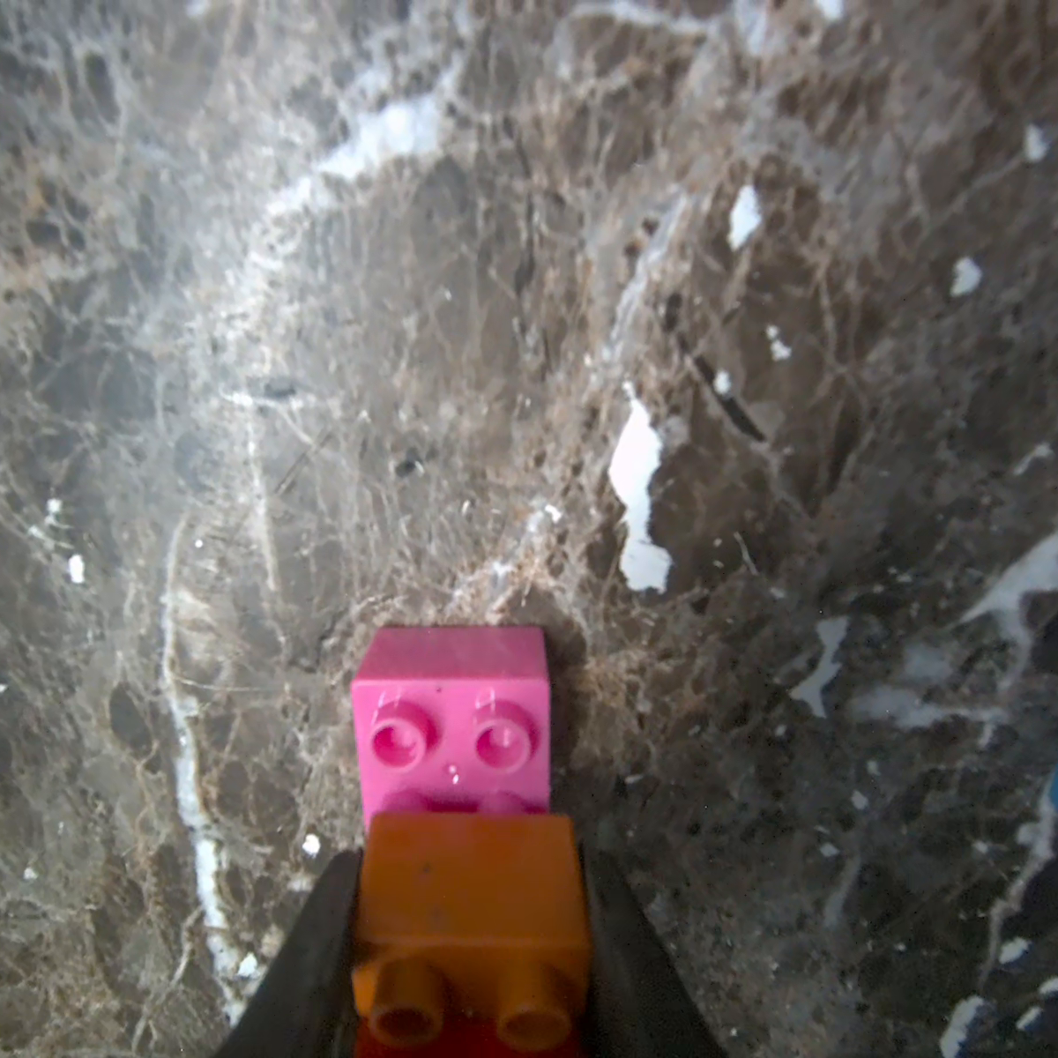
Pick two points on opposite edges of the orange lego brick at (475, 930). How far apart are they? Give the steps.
Actual span: about 3.0 cm
Edges: (356, 925), (589, 936)
Apparent span = sqrt((589 - 356)^2 + (936 - 925)^2) = 233 px
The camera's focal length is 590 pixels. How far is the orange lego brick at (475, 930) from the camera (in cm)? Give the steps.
Distance = focal length * actual span / apparent span = 590 * 3.0 / 233 = 7.6 cm
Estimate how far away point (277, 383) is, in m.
0.100
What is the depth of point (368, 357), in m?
0.098
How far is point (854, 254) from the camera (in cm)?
8.8
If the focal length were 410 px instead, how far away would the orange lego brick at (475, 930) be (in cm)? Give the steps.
Distance = focal length * actual span / apparent span = 410 * 3.0 / 233 = 5.3 cm
